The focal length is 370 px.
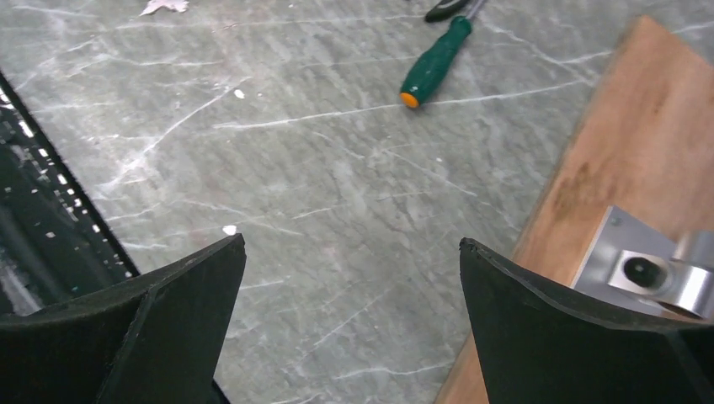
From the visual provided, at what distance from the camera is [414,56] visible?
1.016 ft

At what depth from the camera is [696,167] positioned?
1.152 feet

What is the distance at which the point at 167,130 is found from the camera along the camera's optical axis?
10.86 inches

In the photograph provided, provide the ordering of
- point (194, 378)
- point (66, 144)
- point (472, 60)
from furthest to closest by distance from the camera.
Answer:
1. point (472, 60)
2. point (66, 144)
3. point (194, 378)

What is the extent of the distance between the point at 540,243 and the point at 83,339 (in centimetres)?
33.3

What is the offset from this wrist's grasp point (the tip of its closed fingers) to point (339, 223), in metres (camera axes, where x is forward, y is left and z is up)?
(0.153, 0.014, 0.000)

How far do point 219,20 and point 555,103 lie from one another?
0.298 metres

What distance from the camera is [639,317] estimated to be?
7.1 cm

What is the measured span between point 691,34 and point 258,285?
0.478 meters

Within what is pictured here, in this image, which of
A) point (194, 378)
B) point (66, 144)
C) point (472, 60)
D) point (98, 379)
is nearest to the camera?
point (98, 379)

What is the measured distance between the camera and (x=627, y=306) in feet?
1.087

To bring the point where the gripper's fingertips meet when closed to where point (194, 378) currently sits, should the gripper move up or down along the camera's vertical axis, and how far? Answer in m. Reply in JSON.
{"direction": "down", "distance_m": 0.034}

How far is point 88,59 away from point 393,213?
0.258 metres

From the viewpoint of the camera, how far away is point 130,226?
27.3cm

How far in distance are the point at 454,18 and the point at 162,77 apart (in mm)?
237

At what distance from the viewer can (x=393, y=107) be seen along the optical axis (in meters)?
0.308

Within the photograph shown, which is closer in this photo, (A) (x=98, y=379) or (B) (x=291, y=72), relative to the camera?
(A) (x=98, y=379)

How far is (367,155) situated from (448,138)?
2.89 inches

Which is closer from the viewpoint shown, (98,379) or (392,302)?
(98,379)

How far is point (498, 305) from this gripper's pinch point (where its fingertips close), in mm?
64

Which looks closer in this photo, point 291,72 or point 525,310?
point 525,310

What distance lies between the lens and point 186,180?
0.279 metres

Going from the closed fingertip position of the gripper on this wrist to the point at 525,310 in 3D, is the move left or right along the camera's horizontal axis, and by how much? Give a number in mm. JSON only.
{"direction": "right", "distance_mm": 44}

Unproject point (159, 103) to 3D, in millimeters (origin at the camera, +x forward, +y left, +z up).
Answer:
(274, 154, 73)

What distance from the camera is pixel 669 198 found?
34.6 cm

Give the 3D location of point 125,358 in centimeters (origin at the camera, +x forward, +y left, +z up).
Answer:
(7.8, 5.1, -3.4)

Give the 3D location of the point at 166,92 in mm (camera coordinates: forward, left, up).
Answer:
(275, 149, 82)
